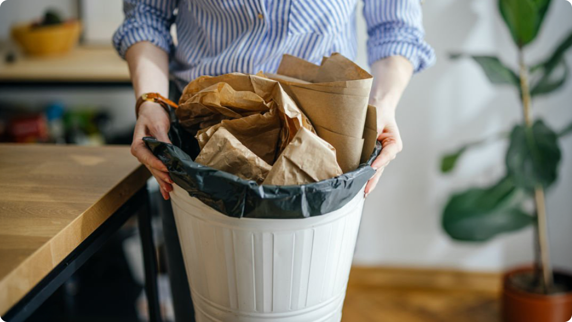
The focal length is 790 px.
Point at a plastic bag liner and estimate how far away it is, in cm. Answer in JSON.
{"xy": [251, 192], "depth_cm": 104.5}
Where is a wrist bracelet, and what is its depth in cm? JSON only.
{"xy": [154, 99], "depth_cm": 127.4}
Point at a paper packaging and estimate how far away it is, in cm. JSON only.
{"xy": [238, 104], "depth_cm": 116.3}
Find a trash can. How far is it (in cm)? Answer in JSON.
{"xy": [264, 240], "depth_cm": 109.7}
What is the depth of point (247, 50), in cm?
129.3
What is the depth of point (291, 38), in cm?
129.4
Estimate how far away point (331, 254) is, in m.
1.147
